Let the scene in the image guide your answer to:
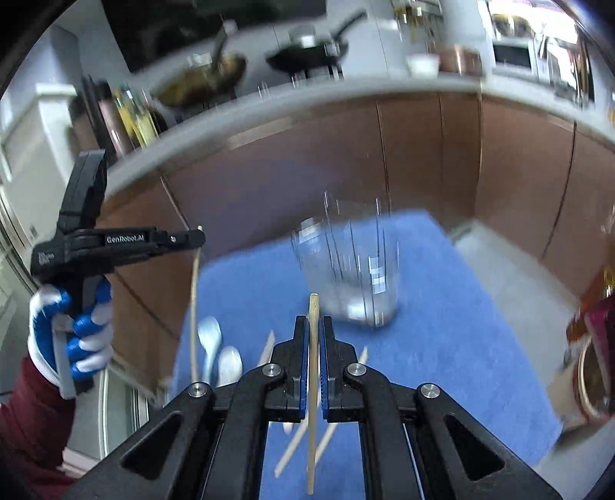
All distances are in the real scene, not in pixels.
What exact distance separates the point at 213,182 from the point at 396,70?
126.1cm

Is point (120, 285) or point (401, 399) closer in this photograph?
point (401, 399)

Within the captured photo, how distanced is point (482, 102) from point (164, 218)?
1.23 metres

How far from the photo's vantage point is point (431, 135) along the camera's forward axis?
659 mm

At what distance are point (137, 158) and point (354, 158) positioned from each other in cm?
55.1

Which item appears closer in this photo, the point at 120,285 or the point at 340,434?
the point at 340,434

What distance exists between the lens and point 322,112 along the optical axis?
50.0cm

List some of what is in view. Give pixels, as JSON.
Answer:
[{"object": "clear glass jar", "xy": [346, 269]}]

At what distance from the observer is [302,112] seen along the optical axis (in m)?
0.48

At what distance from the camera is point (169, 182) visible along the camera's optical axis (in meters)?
0.45

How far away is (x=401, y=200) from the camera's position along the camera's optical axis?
76.6 centimetres

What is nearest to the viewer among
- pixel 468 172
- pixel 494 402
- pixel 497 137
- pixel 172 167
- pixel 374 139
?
pixel 494 402

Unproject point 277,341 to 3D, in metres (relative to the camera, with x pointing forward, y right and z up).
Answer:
(0.370, -0.059, -0.130)

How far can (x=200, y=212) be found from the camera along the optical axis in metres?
0.52

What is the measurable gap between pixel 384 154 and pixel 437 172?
286 millimetres

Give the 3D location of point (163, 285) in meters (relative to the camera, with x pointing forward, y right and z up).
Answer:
(0.572, -0.422, -0.068)

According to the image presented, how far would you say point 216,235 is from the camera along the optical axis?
1.869ft

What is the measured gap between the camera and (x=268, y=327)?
0.40m
